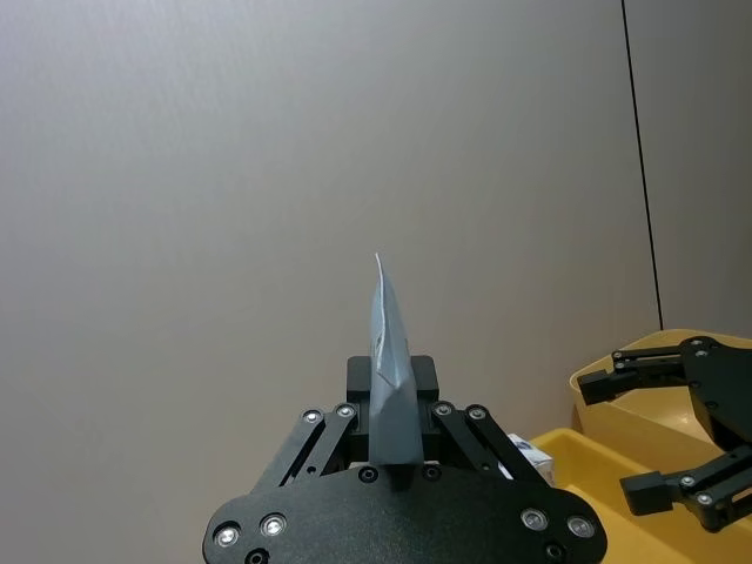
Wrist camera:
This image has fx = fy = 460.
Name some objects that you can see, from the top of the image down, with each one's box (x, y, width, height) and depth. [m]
yellow plastic bin: [570, 330, 182, 142]; 0.424 m
yellow plastic bin: [532, 429, 220, 135]; 0.499 m

